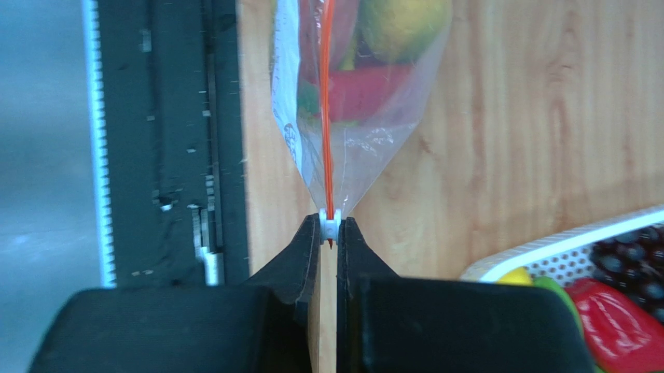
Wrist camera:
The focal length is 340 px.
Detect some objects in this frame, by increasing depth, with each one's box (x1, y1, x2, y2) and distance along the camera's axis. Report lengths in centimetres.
1. red pepper: [566, 278, 664, 373]; 32.3 cm
2. dark purple grapes: [614, 231, 640, 244]; 32.7 cm
3. dark purple grapes: [622, 243, 646, 261]; 32.9 cm
4. dark purple grapes: [639, 227, 660, 242]; 33.8 cm
5. dark purple grapes: [649, 247, 664, 266]; 33.9 cm
6. dark purple grapes: [624, 267, 642, 282]; 34.5 cm
7. dark purple grapes: [599, 255, 624, 273]; 34.7 cm
8. dark purple grapes: [616, 280, 632, 293]; 35.3 cm
9. dark purple grapes: [593, 268, 617, 287]; 36.4 cm
10. white plastic basket: [461, 205, 664, 286]; 38.3 cm

